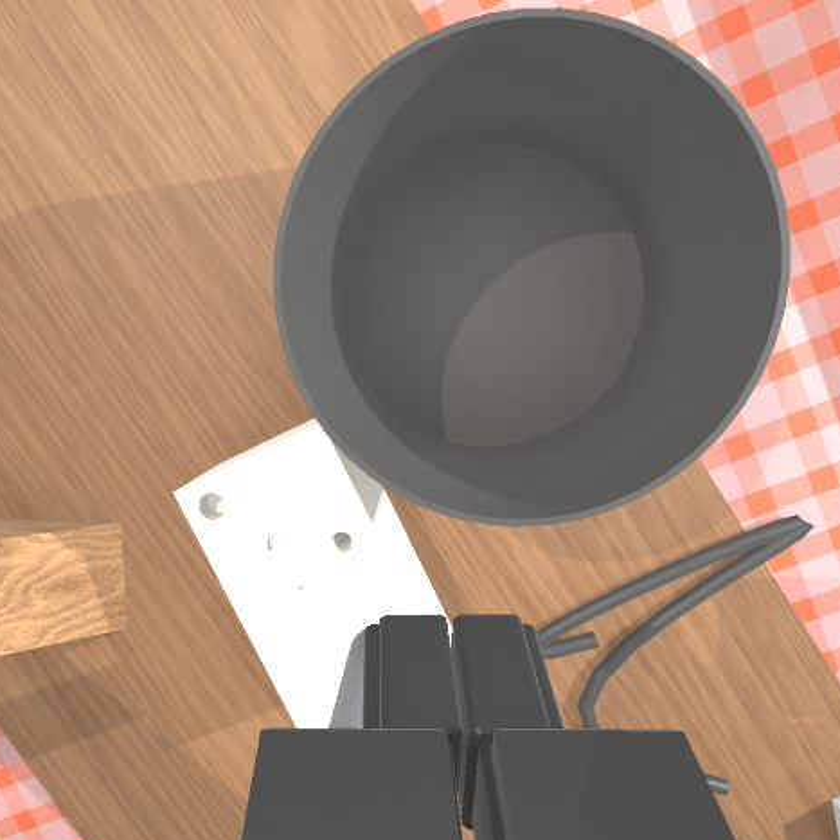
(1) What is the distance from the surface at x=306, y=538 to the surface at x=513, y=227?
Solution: Around 14 centimetres.
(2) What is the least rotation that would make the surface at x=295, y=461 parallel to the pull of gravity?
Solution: Around 90 degrees.
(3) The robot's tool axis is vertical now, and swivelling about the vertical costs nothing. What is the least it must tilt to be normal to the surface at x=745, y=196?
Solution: Around 90 degrees.
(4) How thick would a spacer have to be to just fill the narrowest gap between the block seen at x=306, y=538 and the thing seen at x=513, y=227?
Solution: Around 1 centimetre.
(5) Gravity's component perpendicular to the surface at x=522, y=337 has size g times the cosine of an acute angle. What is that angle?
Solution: Around 0 degrees.
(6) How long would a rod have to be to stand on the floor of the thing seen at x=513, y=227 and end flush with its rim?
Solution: Around 10 centimetres.
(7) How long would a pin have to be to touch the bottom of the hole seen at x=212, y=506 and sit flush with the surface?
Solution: Around 1 centimetre.
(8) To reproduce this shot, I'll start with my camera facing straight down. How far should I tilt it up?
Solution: Around 8 degrees.
